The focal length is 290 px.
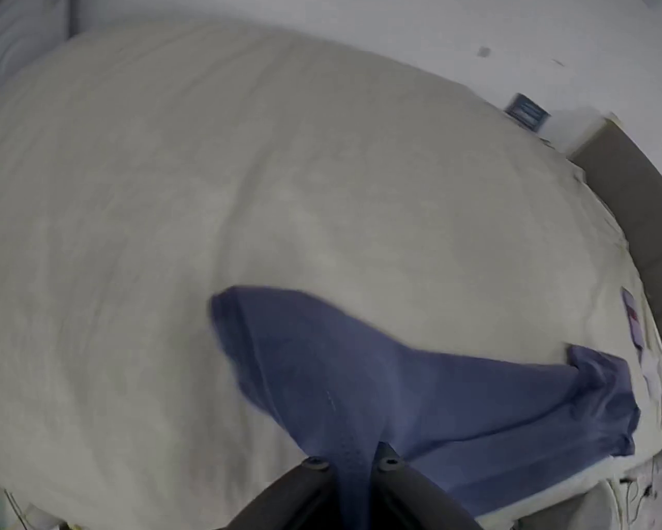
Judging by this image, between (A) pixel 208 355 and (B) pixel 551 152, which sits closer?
(A) pixel 208 355

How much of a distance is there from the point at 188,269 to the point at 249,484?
0.184m

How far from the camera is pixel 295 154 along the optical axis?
1.192 feet

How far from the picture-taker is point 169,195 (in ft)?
0.919

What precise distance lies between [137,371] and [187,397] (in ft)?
0.153

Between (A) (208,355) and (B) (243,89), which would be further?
(B) (243,89)

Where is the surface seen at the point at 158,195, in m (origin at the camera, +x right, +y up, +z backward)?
(-0.182, 0.080, -0.277)

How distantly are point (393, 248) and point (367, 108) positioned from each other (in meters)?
0.328

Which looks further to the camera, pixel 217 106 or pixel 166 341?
pixel 217 106

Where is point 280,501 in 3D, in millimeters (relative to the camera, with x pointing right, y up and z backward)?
(-15, -62, -60)

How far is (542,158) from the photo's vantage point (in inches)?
29.91

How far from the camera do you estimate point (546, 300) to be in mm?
374

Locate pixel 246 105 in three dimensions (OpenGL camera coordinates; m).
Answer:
(-0.129, 0.246, -0.403)

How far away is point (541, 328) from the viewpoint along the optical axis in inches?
13.37

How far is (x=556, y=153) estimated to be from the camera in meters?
0.899

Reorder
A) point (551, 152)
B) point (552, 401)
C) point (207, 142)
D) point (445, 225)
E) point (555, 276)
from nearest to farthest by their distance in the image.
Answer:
point (552, 401) < point (207, 142) < point (445, 225) < point (555, 276) < point (551, 152)

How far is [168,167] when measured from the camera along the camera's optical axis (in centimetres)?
30.0

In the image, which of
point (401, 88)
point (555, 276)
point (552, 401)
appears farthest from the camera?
point (401, 88)

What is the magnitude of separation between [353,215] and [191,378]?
237 millimetres

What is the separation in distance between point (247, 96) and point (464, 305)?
0.446m

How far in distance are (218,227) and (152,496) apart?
0.785 ft

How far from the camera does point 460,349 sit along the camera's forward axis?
28.1 cm

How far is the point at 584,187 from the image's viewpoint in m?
0.757
